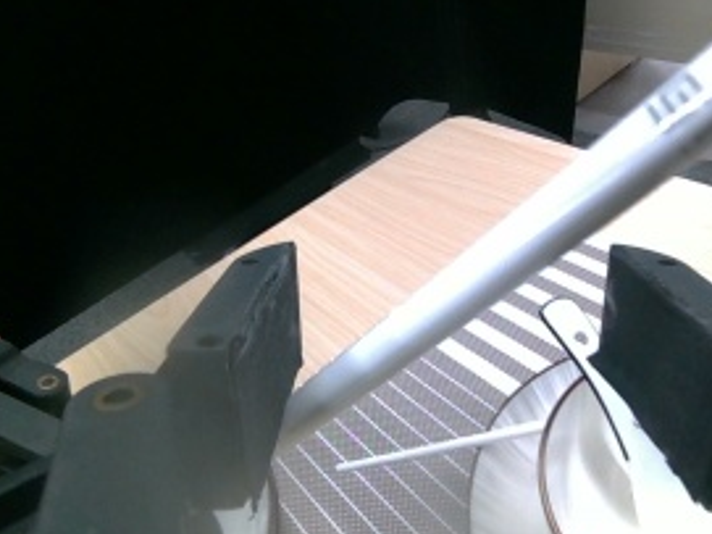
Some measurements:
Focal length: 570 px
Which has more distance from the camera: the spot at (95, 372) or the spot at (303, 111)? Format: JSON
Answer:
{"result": "spot at (303, 111)"}
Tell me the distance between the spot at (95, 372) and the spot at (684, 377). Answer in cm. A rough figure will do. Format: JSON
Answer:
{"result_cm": 42}
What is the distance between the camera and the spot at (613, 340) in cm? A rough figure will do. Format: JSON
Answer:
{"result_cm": 10}
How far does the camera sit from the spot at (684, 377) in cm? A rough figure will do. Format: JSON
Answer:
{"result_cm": 8}
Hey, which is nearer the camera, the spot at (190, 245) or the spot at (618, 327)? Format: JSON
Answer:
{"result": "spot at (618, 327)"}
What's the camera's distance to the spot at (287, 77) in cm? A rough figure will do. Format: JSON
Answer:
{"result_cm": 148}
